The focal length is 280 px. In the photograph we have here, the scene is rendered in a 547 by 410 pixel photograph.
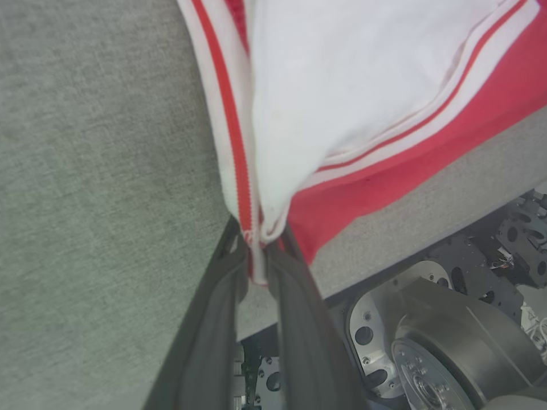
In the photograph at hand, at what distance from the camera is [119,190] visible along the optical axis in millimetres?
100

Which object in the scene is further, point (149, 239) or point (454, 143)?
point (454, 143)

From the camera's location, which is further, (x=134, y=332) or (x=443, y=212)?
(x=443, y=212)

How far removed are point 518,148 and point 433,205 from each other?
2.43 inches

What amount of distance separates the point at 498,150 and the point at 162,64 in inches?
6.69

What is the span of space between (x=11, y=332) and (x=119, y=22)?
0.396ft

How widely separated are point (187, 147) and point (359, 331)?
0.368m

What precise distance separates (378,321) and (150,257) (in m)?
0.359

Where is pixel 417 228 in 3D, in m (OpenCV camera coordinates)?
(0.075, 0.012, 0.147)

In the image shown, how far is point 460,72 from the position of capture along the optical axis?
123 millimetres

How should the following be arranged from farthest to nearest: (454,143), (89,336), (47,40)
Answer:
1. (454,143)
2. (89,336)
3. (47,40)

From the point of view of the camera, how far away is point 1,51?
0.269ft

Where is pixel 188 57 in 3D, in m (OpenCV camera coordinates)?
(-0.030, -0.053, 0.097)

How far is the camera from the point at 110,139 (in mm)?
96

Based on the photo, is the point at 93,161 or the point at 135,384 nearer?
the point at 93,161

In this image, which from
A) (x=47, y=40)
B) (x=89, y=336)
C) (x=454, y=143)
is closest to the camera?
(x=47, y=40)

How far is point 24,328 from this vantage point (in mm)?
102

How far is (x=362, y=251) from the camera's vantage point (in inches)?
5.56

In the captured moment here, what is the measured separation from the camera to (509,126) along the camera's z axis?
14.4 centimetres

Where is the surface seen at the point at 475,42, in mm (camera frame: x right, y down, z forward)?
(92, -74, 122)

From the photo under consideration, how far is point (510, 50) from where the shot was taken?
129mm

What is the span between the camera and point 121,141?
0.097m

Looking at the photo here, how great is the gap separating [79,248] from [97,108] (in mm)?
51
